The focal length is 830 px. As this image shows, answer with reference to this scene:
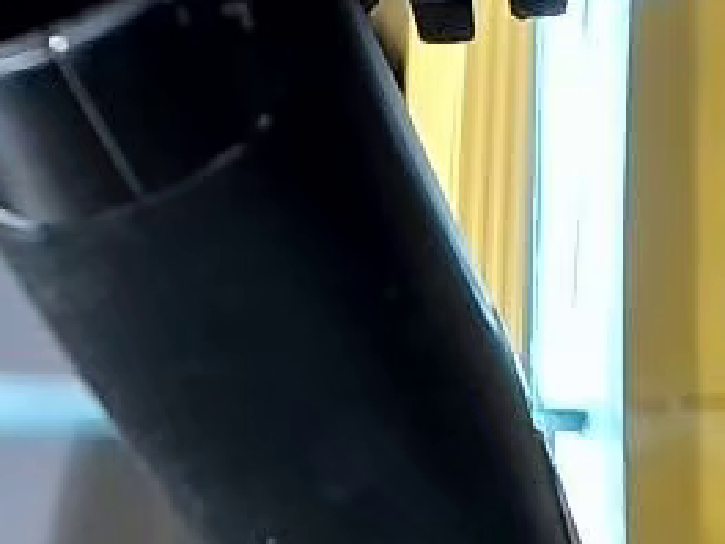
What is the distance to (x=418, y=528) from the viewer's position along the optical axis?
0.234ft

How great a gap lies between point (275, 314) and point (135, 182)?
1.3 cm

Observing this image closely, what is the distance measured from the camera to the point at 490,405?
0.231 ft

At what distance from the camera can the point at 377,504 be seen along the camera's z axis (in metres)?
0.07

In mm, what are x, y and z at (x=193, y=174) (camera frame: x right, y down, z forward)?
(-10, -6, 53)

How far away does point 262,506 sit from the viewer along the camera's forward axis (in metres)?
0.07

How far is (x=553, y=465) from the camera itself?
0.08 meters

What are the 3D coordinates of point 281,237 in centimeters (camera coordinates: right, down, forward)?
(-0.5, -0.2, 5.6)

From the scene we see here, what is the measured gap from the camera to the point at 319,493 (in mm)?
68

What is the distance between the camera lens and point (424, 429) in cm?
6.7

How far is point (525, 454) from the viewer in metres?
0.07

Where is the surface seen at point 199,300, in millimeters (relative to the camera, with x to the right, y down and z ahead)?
(-11, 2, 58)

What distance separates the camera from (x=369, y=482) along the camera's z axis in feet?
0.22
